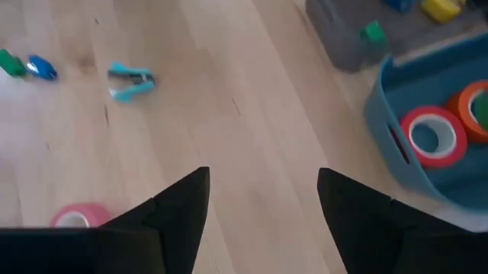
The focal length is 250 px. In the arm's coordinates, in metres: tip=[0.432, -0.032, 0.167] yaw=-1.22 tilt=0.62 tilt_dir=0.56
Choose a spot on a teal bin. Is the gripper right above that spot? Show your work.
Teal bin: pixel (381, 114)
Where the gripper would land: (275, 191)
Error right in the picture ≈ 0.100 m
Error up in the picture ≈ 0.066 m
Picture right, in the arm's axes = (cos(yaw), sin(yaw)) = (cos(-1.22), sin(-1.22)) = (0.344, -0.939)
Picture up, in the arm's axes = (-sin(yaw), cos(yaw)) = (0.939, 0.344)
Move = error right × picture right + error up × picture up = 0.100 × (0.344, -0.939) + 0.066 × (0.939, 0.344) = (0.096, -0.071) m
New position = tip + move = (0.432, -0.032) + (0.096, -0.071) = (0.528, -0.103) m
Distance to move = √(0.096² + (-0.071)²) = 0.119 m
Lined up (within 0.02 m)? 0.119 ≥ 0.02, so no
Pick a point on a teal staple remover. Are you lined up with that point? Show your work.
Teal staple remover: pixel (130, 80)
Where the gripper would land: (275, 191)
Error right in the picture ≈ -0.179 m
Error up in the picture ≈ 0.139 m
Picture right, in the arm's axes = (cos(yaw), sin(yaw)) = (cos(-1.22), sin(-1.22)) = (0.344, -0.939)
Picture up, in the arm's axes = (-sin(yaw), cos(yaw)) = (0.939, 0.344)
Move = error right × picture right + error up × picture up = -0.179 × (0.344, -0.939) + 0.139 × (0.939, 0.344) = (0.069, 0.216) m
New position = tip + move = (0.432, -0.032) + (0.069, 0.216) = (0.501, 0.184) m
Distance to move = √(0.069² + 0.216²) = 0.227 m
Lined up (within 0.02 m)? 0.227 ≥ 0.02, so no
